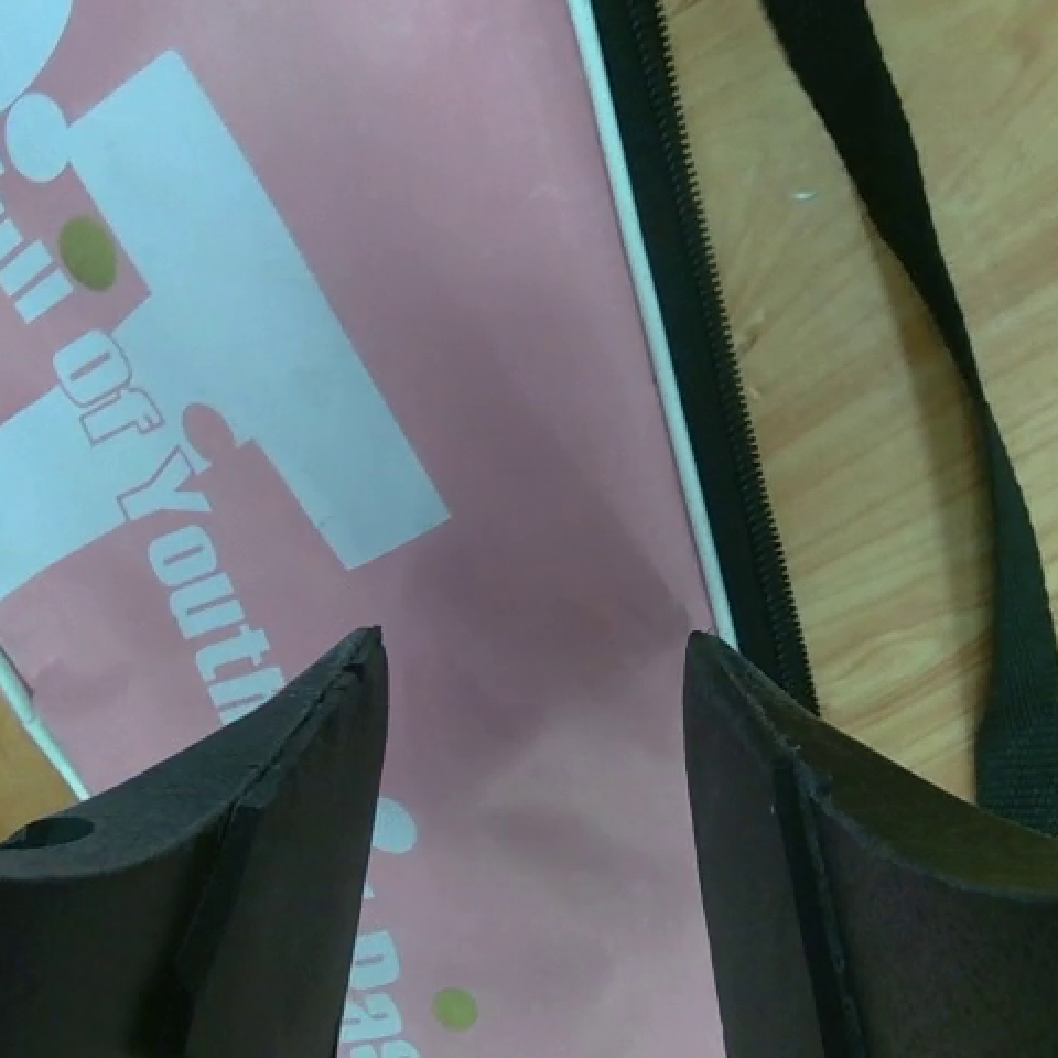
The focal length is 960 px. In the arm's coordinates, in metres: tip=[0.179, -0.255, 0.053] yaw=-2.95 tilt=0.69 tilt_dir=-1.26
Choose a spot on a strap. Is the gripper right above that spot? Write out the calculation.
Strap: pixel (1023, 710)
Where the gripper would land: (553, 590)
Offset right in the image ≈ 0.095 m
Offset up in the image ≈ -0.025 m
Image right, in the arm's axes = (cos(yaw), sin(yaw)) = (cos(-2.95), sin(-2.95)) = (-0.982, -0.190)
Image up, in the arm's axes = (-sin(yaw), cos(yaw)) = (0.190, -0.982)
Move = offset right · image right + offset up · image up = 0.095 · (-0.982, -0.190) + (-0.025) · (0.190, -0.982) = (-0.098, 0.007) m
New position = tip + move = (0.179, -0.255) + (-0.098, 0.007) = (0.081, -0.248) m
Length of the move = √((-0.098)² + 0.007²) = 0.098 m
Lined up (within 0.02 m)? 0.098 ≥ 0.02, so no
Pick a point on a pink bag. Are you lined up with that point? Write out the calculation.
Pink bag: pixel (219, 292)
Where the gripper would land: (553, 590)
Offset right in the image ≈ -0.062 m
Offset up in the image ≈ 0.055 m
Image right, in the arm's axes = (cos(yaw), sin(yaw)) = (cos(-2.95), sin(-2.95)) = (-0.982, -0.190)
Image up, in the arm's axes = (-sin(yaw), cos(yaw)) = (0.190, -0.982)
Move = offset right · image right + offset up · image up = -0.062 · (-0.982, -0.190) + 0.055 · (0.190, -0.982) = (0.071, -0.042) m
New position = tip + move = (0.179, -0.255) + (0.071, -0.042) = (0.250, -0.297) m
Length of the move = √(0.071² + (-0.042)²) = 0.082 m
Lined up (within 0.02 m)? 0.082 ≥ 0.02, so no
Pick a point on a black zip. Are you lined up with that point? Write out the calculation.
Black zip: pixel (699, 384)
Where the gripper would land: (553, 590)
Offset right in the image ≈ 0.026 m
Offset up in the image ≈ 0.040 m
Image right, in the arm's axes = (cos(yaw), sin(yaw)) = (cos(-2.95), sin(-2.95)) = (-0.982, -0.190)
Image up, in the arm's axes = (-sin(yaw), cos(yaw)) = (0.190, -0.982)
Move = offset right · image right + offset up · image up = 0.026 · (-0.982, -0.190) + 0.040 · (0.190, -0.982) = (-0.018, -0.044) m
New position = tip + move = (0.179, -0.255) + (-0.018, -0.044) = (0.161, -0.299) m
Length of the move = √((-0.018)² + (-0.044)²) = 0.048 m
Lined up (within 0.02 m)? 0.048 ≥ 0.02, so no
